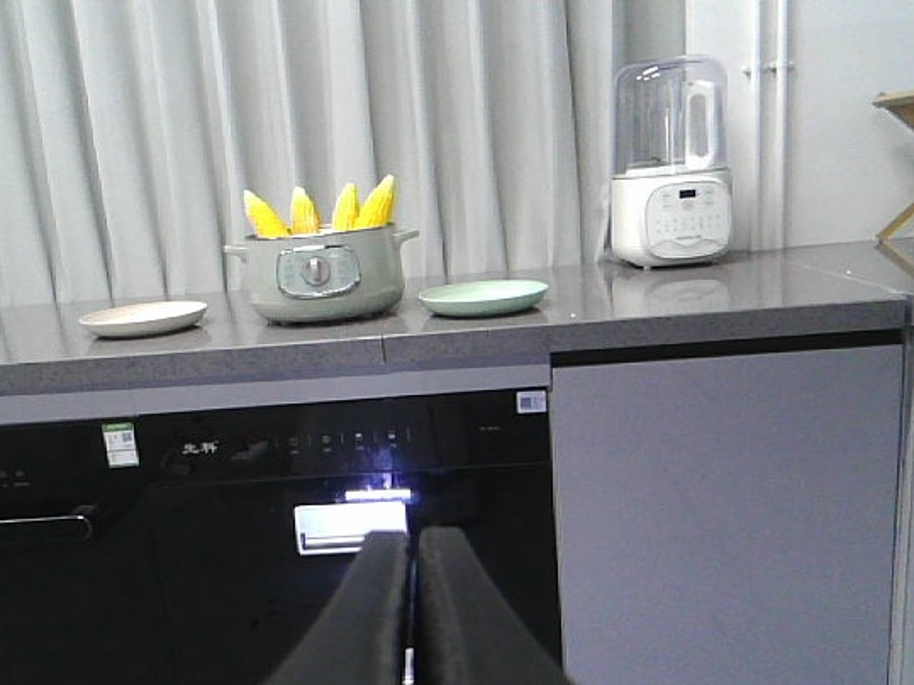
What is the true 3D distance from the pot @ (326, 275) to the cream plate @ (156, 321)?
A: 1.4 ft
B: 3.4 ft
C: 2.2 ft
D: 0.9 ft
D: 0.9 ft
The white blender: how long?
A: 1.2 ft
B: 5.2 ft
C: 2.5 ft
A: 1.2 ft
